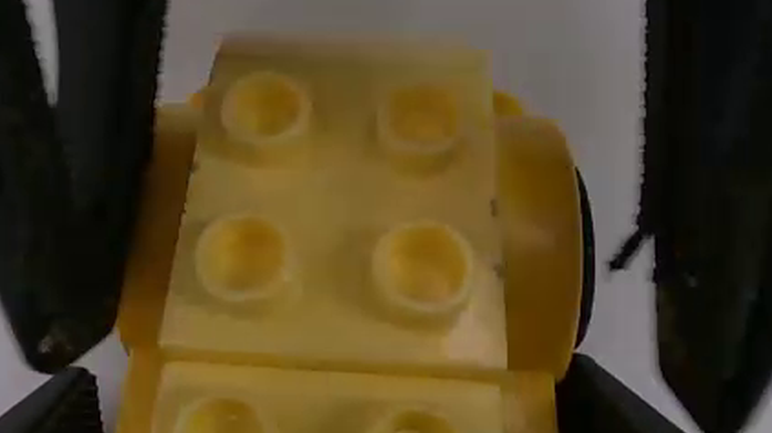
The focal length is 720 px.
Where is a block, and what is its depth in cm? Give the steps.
Location: (336, 238)
Opposite edges: (186, 195), (494, 214)
Apparent span = √((494 − 186)² + (214 − 195)²) = 309 px
Real span ≈ 3.2 cm
Depth = focal length × real span ÷ apparent span = 720 × 3.2 ÷ 309 = 7.5 cm
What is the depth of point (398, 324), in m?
0.07
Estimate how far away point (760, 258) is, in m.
0.06
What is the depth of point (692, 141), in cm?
6.4
